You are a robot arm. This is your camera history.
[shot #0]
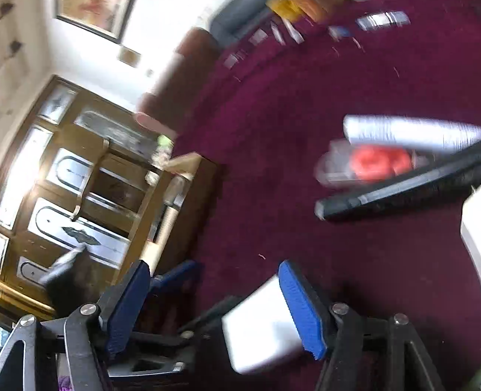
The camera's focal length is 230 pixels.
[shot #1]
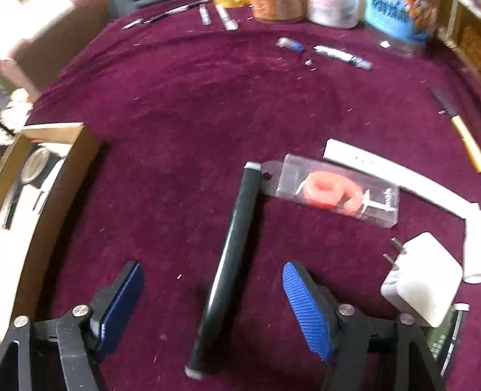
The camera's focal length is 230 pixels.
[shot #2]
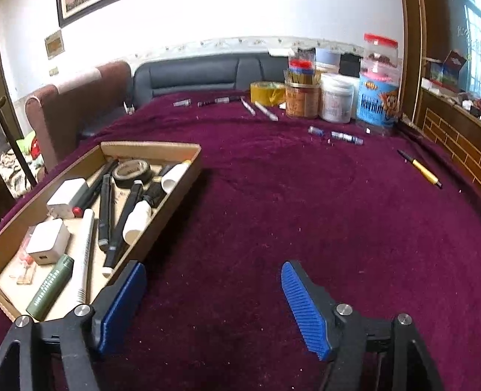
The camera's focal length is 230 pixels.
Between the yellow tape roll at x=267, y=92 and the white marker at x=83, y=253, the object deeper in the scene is the yellow tape roll.
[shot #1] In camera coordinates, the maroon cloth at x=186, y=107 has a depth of 0.19 m.
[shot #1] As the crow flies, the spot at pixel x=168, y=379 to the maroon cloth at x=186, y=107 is 0.21 m.
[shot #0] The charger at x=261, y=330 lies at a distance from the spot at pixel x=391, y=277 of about 0.08 m.
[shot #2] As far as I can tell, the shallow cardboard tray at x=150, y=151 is 0.32 m from the camera.
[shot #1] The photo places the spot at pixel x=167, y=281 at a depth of 0.13 m.
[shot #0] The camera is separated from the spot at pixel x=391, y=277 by 0.10 m.
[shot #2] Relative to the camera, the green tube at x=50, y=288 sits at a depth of 0.15 m.
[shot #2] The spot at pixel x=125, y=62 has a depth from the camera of 1.49 m.
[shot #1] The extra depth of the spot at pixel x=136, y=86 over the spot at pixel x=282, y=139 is 0.07 m.
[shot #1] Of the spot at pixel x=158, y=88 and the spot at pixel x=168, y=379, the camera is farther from the spot at pixel x=158, y=88.
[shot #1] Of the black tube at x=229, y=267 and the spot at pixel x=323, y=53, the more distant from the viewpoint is the spot at pixel x=323, y=53.
